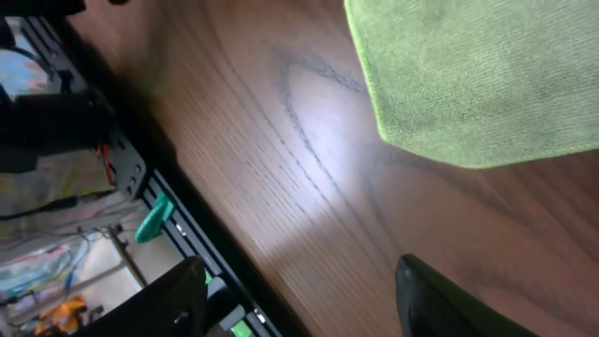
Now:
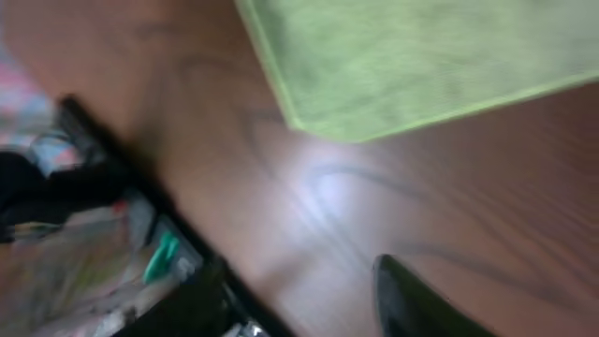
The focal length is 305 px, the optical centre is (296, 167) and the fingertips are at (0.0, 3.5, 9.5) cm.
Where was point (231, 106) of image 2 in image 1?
[264, 43]
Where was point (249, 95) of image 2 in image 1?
[292, 31]
